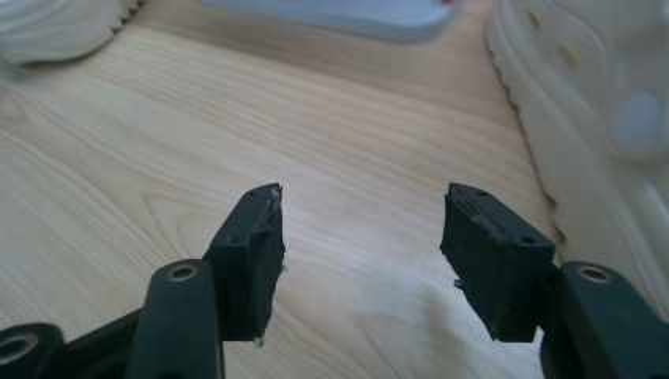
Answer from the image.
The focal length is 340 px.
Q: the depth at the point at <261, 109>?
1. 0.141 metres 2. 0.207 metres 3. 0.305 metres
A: 2. 0.207 metres
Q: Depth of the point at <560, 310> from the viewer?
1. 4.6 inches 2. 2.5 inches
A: 2. 2.5 inches
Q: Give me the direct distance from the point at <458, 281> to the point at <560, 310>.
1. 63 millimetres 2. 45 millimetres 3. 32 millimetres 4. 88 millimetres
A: 1. 63 millimetres
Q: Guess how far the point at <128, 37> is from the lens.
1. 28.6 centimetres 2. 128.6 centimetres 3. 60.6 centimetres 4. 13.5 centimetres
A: 1. 28.6 centimetres
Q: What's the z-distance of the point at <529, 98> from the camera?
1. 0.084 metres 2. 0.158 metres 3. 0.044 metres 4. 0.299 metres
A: 2. 0.158 metres
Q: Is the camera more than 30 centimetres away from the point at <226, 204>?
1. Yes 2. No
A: 2. No
